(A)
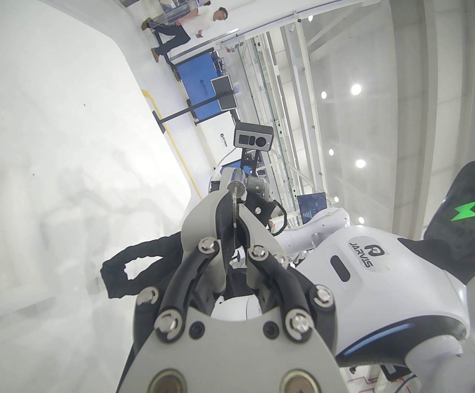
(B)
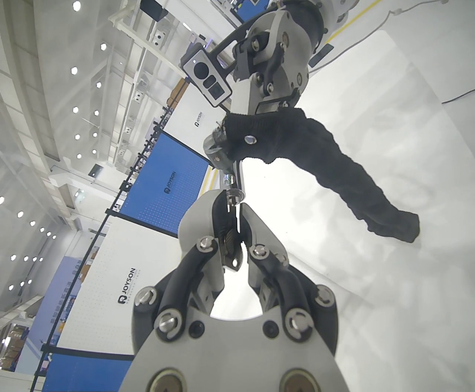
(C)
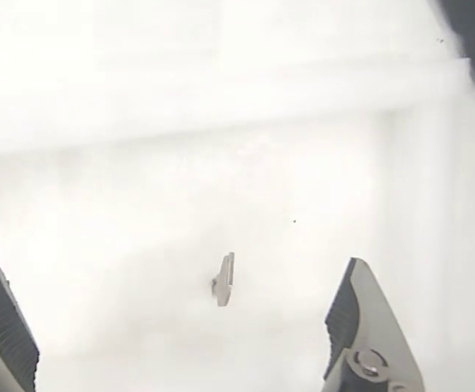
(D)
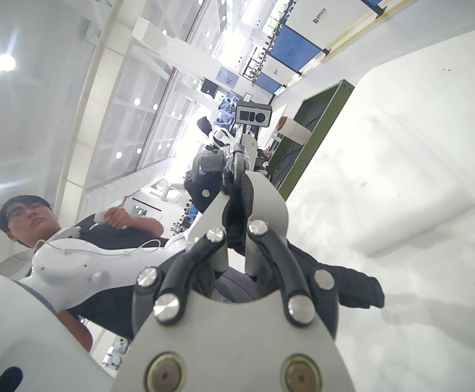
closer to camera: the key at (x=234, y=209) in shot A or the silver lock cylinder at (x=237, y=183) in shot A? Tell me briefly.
It looks like the key is nearer.
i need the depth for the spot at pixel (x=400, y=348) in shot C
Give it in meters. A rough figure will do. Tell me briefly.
I'd estimate 0.1 m.
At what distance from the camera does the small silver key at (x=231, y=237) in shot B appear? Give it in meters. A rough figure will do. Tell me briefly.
It's roughly 0.1 m from the lens.
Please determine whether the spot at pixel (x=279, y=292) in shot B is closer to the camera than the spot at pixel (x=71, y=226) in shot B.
yep
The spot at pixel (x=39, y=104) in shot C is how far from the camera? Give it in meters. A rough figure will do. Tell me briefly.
0.2 m.
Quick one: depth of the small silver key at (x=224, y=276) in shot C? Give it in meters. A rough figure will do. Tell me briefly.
About 0.2 m.
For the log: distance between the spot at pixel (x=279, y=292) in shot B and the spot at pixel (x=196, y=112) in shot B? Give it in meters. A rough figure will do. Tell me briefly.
Just about 3.6 m.
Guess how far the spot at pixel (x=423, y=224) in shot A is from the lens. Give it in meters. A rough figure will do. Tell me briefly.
3.3 m.
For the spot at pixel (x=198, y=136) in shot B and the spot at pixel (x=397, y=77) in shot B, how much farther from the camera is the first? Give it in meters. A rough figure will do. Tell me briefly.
Around 2.9 m deeper.
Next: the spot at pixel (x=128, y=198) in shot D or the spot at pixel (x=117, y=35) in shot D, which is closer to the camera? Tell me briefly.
The spot at pixel (x=117, y=35) in shot D is the nearer one.
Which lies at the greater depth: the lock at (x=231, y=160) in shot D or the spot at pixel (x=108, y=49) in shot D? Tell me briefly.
I'd go with the spot at pixel (x=108, y=49) in shot D.
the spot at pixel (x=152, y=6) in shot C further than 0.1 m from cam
yep
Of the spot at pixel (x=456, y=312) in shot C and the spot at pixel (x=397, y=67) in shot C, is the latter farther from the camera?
nope
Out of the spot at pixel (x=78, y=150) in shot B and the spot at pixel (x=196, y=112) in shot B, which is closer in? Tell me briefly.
I'd say the spot at pixel (x=196, y=112) in shot B.
